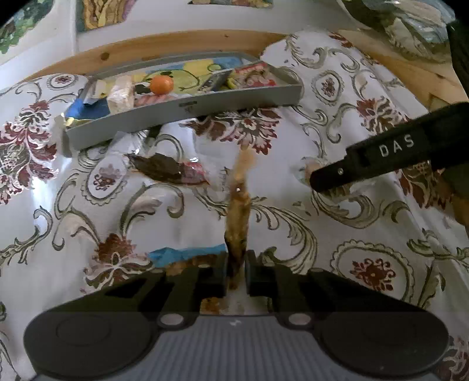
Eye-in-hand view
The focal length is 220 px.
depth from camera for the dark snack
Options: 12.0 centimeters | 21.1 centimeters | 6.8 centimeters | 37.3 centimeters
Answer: 21.1 centimeters
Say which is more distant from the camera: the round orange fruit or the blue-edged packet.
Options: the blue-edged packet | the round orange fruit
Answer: the round orange fruit
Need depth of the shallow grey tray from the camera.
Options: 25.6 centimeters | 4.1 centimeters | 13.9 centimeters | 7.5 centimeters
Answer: 25.6 centimeters
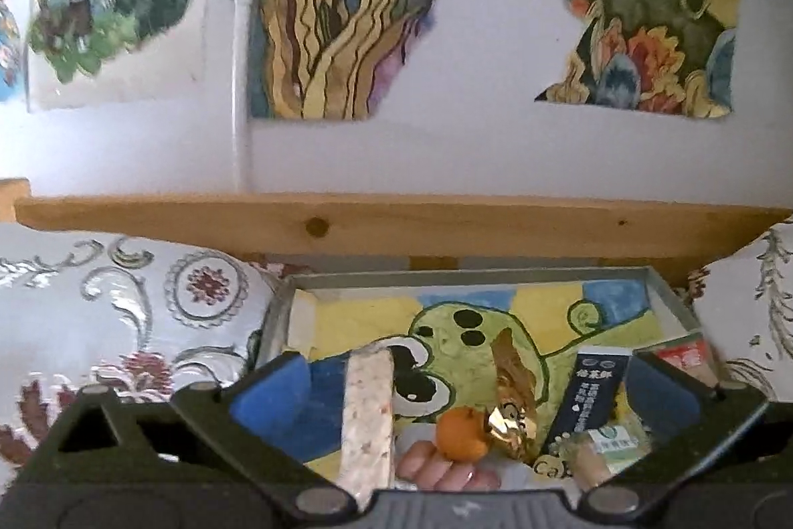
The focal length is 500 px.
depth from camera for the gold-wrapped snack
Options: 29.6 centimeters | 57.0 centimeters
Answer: 29.6 centimeters
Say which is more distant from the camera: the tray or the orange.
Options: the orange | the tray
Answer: the tray
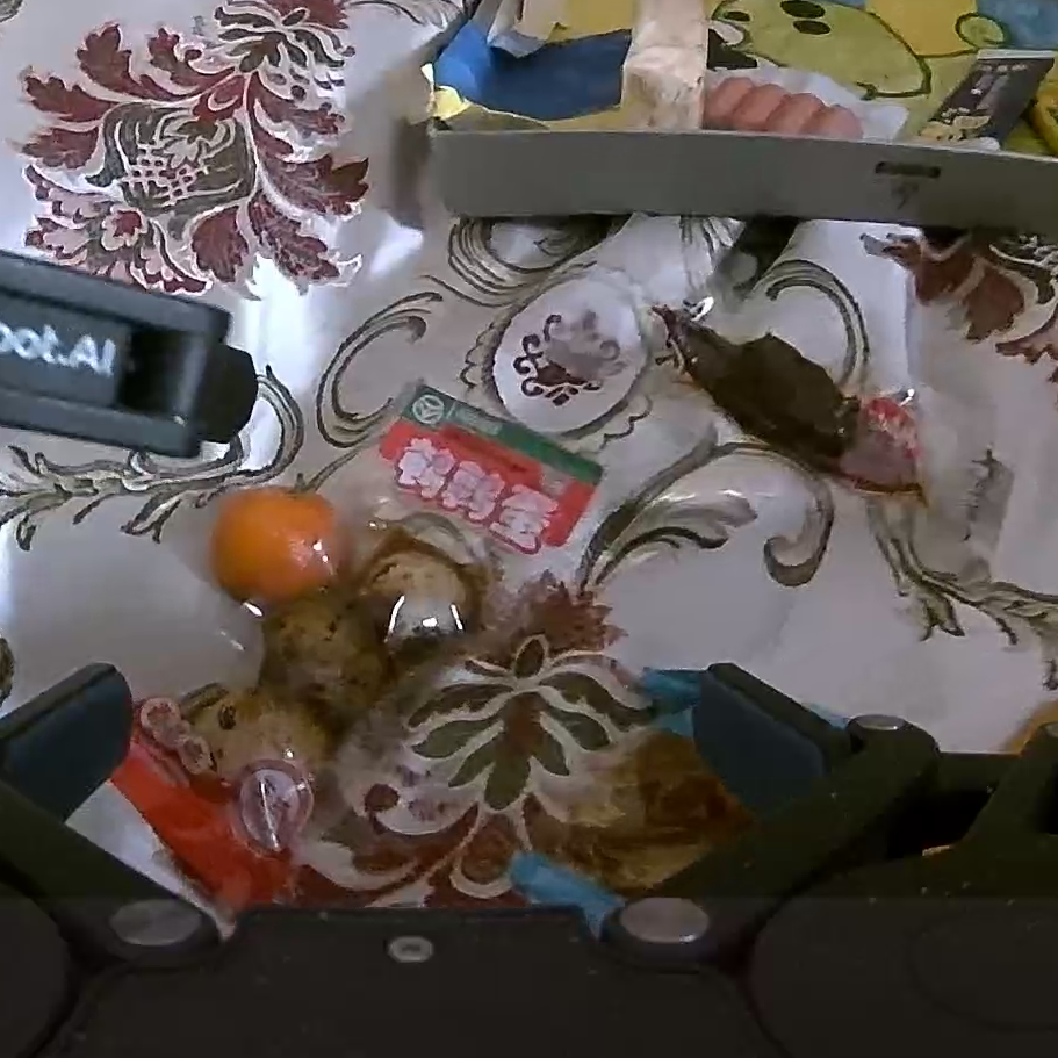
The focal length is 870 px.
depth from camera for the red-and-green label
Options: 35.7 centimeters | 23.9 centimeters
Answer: 23.9 centimeters
